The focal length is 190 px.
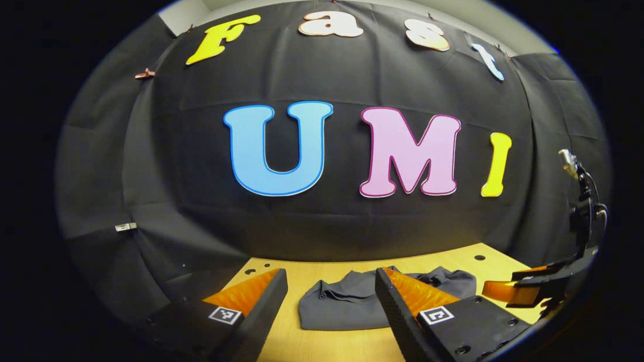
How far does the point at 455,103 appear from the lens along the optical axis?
49.5 cm

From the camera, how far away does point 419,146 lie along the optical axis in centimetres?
52.8

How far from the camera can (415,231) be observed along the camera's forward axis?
604mm

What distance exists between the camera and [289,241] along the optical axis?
636mm

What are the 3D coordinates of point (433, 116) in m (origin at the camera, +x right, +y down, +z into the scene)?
(0.371, -0.255, 0.519)

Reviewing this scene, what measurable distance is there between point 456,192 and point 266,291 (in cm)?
69.7

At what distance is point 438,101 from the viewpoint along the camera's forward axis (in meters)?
0.507

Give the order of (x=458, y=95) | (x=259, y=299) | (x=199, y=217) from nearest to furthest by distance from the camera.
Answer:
(x=259, y=299), (x=458, y=95), (x=199, y=217)

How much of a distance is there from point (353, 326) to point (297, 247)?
1.297 feet

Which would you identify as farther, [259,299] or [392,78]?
[392,78]

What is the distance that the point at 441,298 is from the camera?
0.239ft

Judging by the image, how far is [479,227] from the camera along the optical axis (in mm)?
589

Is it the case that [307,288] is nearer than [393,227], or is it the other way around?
[307,288]

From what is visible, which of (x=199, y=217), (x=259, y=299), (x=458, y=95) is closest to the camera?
(x=259, y=299)

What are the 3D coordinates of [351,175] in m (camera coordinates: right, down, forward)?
(0.089, -0.020, 0.560)

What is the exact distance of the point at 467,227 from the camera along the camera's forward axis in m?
0.591

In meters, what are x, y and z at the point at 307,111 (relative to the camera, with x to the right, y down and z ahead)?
(-0.044, -0.238, 0.525)

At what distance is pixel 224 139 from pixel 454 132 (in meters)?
0.774

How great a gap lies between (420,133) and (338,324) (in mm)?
658

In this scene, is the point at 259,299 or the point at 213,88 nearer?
the point at 259,299

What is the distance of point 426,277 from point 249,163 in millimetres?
704

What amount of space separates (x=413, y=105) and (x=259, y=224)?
0.696 m

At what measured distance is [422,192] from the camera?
56.1 cm
